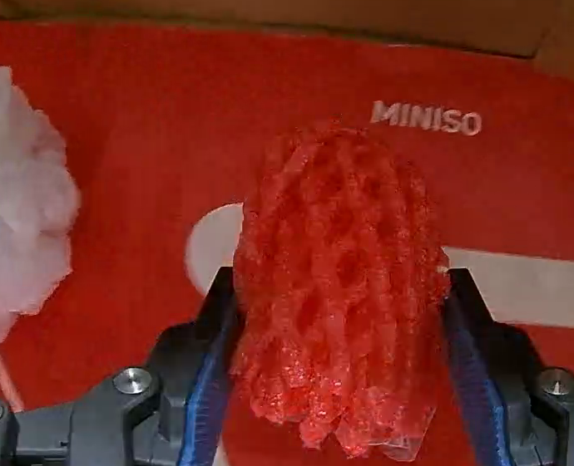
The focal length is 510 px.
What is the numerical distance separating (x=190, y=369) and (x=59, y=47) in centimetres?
15.8

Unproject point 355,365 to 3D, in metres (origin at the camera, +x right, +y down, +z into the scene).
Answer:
(0.011, 0.023, 0.087)

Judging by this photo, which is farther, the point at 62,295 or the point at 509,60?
the point at 62,295

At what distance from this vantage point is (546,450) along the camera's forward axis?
0.064 metres

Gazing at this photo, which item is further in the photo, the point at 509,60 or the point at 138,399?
the point at 509,60

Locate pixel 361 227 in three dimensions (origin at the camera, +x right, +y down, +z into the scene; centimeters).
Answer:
(1.4, -0.1, 9.7)

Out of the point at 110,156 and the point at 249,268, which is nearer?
the point at 249,268

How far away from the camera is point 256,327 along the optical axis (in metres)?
0.095

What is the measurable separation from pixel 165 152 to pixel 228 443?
0.321ft

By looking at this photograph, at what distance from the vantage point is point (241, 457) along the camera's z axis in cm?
15.3

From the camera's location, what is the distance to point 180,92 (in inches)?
6.70

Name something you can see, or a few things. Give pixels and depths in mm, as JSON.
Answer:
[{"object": "red puff", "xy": [338, 277], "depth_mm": 93}]

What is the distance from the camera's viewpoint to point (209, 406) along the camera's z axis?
0.276ft

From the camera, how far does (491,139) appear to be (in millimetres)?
147

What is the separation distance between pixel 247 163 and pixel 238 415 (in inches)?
3.16

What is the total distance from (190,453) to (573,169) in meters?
0.134

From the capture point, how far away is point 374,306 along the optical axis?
0.299 feet

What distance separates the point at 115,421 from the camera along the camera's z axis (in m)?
0.071
